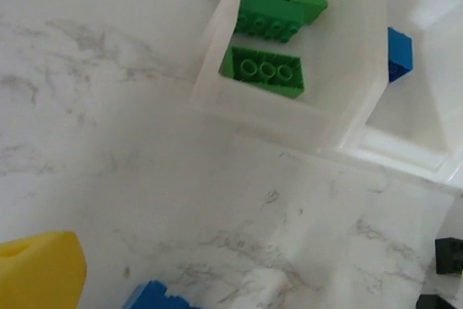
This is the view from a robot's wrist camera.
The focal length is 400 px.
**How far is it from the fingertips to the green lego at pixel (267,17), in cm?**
approx. 26.5 cm

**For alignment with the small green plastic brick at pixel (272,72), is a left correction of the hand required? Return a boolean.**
true

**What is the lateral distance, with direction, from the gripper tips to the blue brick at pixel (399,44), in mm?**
right: 110 mm

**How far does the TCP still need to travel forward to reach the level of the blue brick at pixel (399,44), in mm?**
approx. 319 mm

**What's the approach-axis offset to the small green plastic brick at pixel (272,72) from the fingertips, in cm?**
approx. 23.6 cm

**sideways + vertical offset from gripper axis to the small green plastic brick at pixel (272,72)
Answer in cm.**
left: 1.2 cm and down: 4.7 cm

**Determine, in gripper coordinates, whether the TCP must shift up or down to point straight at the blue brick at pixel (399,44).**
down

